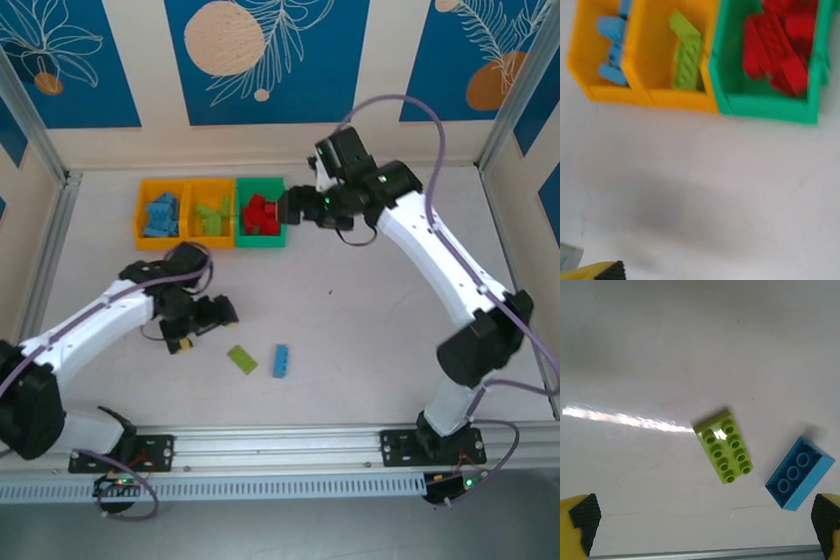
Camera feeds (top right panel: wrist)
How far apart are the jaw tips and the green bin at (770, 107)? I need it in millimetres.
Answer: 258mm.
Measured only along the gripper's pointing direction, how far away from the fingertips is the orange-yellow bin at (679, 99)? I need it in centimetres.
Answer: 31.2cm.
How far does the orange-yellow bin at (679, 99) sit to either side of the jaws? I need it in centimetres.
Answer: Left by 7.8cm.
